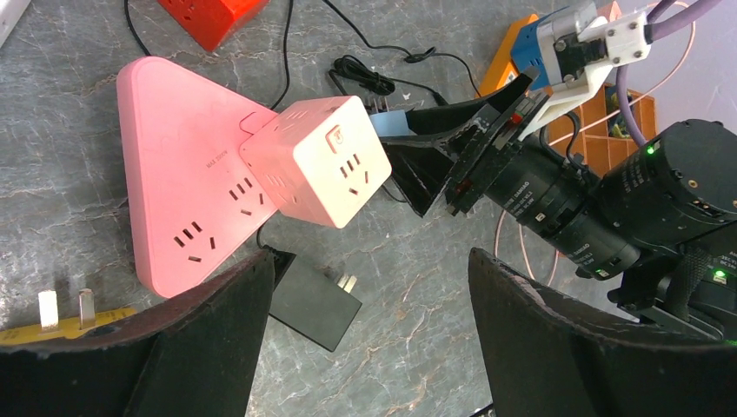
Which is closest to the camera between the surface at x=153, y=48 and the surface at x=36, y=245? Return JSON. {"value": "surface at x=36, y=245"}
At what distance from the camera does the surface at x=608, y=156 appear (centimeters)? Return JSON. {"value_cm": 57.5}
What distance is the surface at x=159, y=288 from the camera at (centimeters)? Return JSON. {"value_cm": 20.8}
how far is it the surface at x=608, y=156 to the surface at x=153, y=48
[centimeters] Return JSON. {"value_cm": 60.6}
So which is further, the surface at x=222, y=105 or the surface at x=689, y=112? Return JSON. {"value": "surface at x=689, y=112"}
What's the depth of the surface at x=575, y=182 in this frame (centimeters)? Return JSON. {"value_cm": 25.2}
